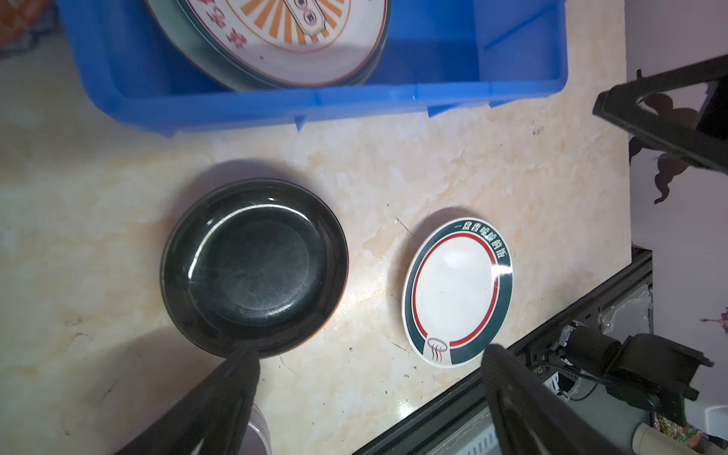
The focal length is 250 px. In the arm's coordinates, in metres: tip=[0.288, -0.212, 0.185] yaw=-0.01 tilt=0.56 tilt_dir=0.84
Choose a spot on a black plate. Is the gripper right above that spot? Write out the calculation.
Black plate: at (256, 256)
Spot straight below the gripper: (297, 265)
Error right in the picture ~ -0.036 m
Error up in the picture ~ 0.012 m
Picture right, in the arm's axes = (cos(yaw), sin(yaw)) = (cos(-0.01), sin(-0.01)) = (1.000, -0.010)
Picture up, in the arm's axes = (-sin(yaw), cos(yaw)) = (0.010, 1.000)
Move = error right * picture right + error up * picture up = -0.036 * (1.000, -0.010) + 0.012 * (0.010, 1.000) = (-0.036, 0.012) m
Goal = tip + move = (0.288, -0.212) + (-0.036, 0.012) = (0.252, -0.200) m
Distance to move = sqrt((-0.036)**2 + 0.012**2) = 0.038 m
Lined up (within 0.02 m)? 0.038 >= 0.02, so no
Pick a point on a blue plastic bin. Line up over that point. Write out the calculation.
Blue plastic bin: at (468, 52)
Spot straight below the gripper: (297, 265)
Error right in the picture ~ 0.212 m
Error up in the picture ~ 0.232 m
Picture right, in the arm's axes = (cos(yaw), sin(yaw)) = (cos(-0.01), sin(-0.01)) = (1.000, -0.010)
Picture up, in the arm's axes = (-sin(yaw), cos(yaw)) = (0.010, 1.000)
Move = error right * picture right + error up * picture up = 0.212 * (1.000, -0.010) + 0.232 * (0.010, 1.000) = (0.214, 0.230) m
Goal = tip + move = (0.288, -0.212) + (0.214, 0.230) = (0.502, 0.018) m
Distance to move = sqrt(0.214**2 + 0.230**2) = 0.314 m
Lined up before the move (within 0.02 m)? 0.314 >= 0.02, so no
